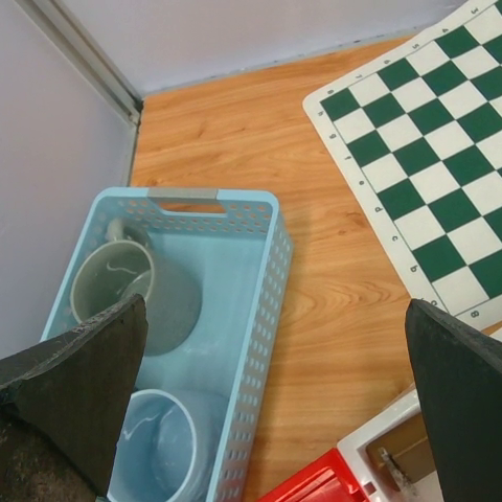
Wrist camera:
> how far forward must the claw go to be level with the light blue basket @ (230, 246)
Roughly is fine.
24 cm
> Please estimate the fingertips' distance from the light blue mug @ (172, 429). Roughly is fine.
31 cm
> How far should the hand move laterally to line up with the light blue basket @ (230, 246)? Roughly is fine.
5 cm to the left
